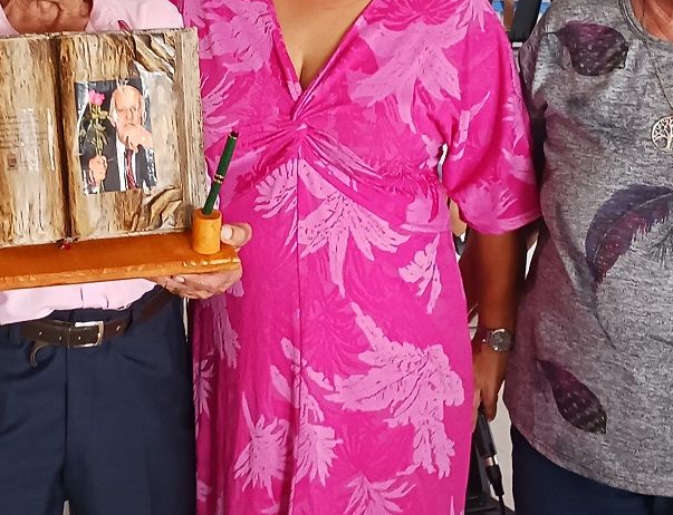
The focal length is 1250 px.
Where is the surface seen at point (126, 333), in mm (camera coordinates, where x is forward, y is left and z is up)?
(1672, 283, -103)

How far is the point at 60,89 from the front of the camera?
1.44 metres

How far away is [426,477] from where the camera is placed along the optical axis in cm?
184

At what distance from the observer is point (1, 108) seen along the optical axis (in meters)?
1.42

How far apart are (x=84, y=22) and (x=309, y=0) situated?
1.08ft

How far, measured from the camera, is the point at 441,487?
1.85 metres

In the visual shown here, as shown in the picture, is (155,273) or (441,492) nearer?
(155,273)

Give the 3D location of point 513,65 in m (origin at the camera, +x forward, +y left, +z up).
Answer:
(1.73, -0.24, 0.27)

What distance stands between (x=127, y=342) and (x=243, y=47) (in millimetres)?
439

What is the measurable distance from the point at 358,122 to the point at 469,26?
8.0 inches

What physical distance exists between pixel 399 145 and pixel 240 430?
459mm

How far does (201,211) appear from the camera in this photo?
150 cm

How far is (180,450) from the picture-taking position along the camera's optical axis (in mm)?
1773

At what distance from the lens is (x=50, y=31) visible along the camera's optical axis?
1610mm

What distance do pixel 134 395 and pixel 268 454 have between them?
0.72ft

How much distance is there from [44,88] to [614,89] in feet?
2.31

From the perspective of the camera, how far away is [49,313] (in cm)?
163

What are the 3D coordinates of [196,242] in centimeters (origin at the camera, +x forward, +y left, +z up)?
(146, 16, 2)

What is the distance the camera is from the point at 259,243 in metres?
1.72

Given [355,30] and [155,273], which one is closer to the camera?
[155,273]
